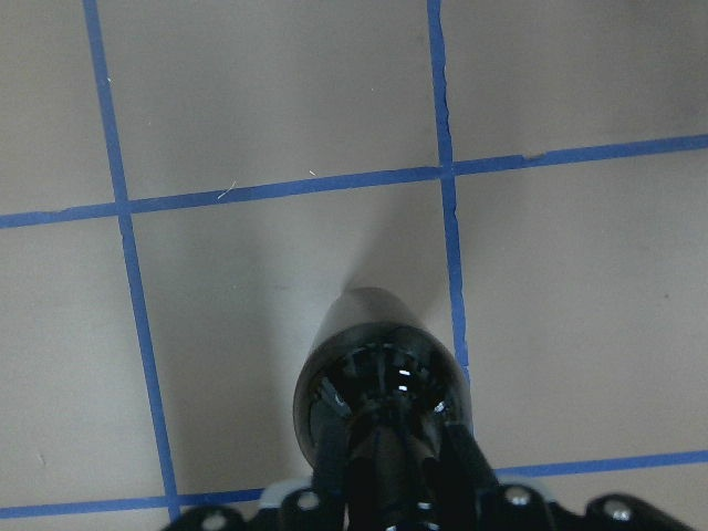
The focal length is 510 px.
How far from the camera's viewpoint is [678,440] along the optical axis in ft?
1.286

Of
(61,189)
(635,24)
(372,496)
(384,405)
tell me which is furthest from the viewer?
(61,189)

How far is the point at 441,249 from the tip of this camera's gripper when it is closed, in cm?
23.4

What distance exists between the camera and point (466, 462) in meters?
0.132

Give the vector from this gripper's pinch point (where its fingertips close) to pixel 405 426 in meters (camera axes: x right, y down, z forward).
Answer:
(0.003, -0.008, 0.003)

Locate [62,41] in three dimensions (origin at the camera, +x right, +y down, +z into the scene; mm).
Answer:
(-215, -159, 366)

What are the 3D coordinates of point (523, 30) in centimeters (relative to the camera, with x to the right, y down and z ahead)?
(11.3, -16.0, 35.2)

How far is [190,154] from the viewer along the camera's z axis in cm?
37.5

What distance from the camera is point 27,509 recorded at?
0.425 meters

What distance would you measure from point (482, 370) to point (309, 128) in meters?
0.222

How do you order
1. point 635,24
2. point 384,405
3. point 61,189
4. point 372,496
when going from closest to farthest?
point 372,496 < point 384,405 < point 635,24 < point 61,189

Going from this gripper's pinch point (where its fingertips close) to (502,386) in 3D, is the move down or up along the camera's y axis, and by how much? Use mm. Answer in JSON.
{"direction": "down", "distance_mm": 35}

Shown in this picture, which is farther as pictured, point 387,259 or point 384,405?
point 387,259

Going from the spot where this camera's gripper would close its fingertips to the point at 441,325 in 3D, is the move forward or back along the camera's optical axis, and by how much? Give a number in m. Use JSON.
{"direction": "forward", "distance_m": 0.226}

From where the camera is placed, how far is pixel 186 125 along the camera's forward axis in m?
0.372

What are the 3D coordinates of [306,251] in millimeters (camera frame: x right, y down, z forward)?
(-40, -8, 382)

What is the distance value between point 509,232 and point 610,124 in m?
0.102

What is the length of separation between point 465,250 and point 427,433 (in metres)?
0.225

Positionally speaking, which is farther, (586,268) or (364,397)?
(586,268)

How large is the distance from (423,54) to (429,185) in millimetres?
91

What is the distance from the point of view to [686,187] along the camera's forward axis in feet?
1.194

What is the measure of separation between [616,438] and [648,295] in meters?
0.114

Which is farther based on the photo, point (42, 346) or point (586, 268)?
point (42, 346)

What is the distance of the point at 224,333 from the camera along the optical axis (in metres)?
0.394

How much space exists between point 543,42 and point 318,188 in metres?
0.187

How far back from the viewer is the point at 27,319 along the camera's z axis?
0.399 metres

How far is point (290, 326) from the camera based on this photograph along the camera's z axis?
391 millimetres
